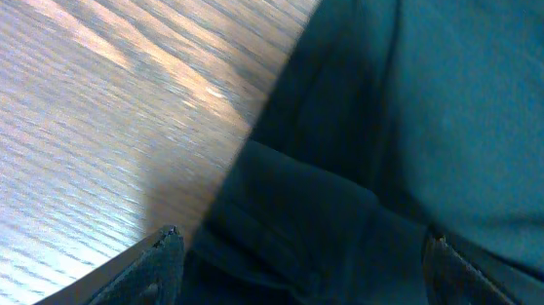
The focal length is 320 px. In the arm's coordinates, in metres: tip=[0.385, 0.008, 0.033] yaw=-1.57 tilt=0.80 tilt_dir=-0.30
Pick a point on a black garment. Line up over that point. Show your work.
Black garment: pixel (432, 124)
Going straight down, the gripper lands at: (264, 236)
Error right in the image ≈ 0.092 m
Error up in the image ≈ 0.059 m
Image right, in the arm's axes = (cos(yaw), sin(yaw)) = (cos(-1.57), sin(-1.57)) = (0.001, -1.000)
Image up, in the arm's axes = (-sin(yaw), cos(yaw)) = (1.000, 0.001)
Move = error right · image right + error up · image up = 0.092 · (0.001, -1.000) + 0.059 · (1.000, 0.001) = (0.059, -0.092) m
Goal = tip + move = (0.385, 0.008) + (0.059, -0.092) = (0.444, -0.084) m
Distance to move = √(0.059² + (-0.092)²) = 0.109 m
Lined up to begin with (within 0.02 m)? 0.109 ≥ 0.02, so no
